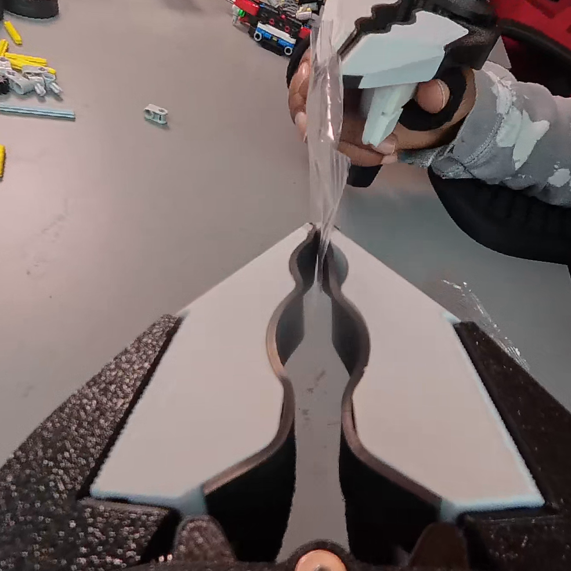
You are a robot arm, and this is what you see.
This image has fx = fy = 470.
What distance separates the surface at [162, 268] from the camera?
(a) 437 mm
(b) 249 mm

b

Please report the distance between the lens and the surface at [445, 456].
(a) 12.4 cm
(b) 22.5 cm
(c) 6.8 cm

c

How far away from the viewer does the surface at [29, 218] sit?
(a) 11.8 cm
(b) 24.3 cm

b

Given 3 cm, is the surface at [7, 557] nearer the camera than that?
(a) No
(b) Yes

a

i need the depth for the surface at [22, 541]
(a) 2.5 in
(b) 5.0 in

a

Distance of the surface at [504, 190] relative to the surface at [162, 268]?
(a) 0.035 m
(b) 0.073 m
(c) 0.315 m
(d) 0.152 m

c

